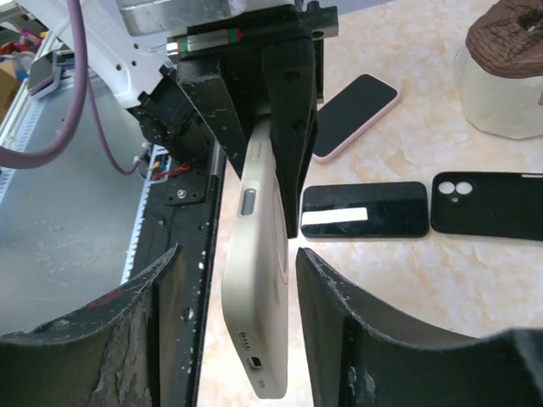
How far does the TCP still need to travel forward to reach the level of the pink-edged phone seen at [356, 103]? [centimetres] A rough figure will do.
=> 37 centimetres
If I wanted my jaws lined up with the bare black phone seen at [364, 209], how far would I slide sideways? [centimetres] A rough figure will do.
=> Right: 14 centimetres
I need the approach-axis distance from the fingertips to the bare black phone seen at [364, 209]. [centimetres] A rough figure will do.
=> 20 centimetres
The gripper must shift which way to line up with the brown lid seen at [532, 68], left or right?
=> Right
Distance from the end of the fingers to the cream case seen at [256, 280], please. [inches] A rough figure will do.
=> 1 inch
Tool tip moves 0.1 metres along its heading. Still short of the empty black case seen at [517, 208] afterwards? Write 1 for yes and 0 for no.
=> 1
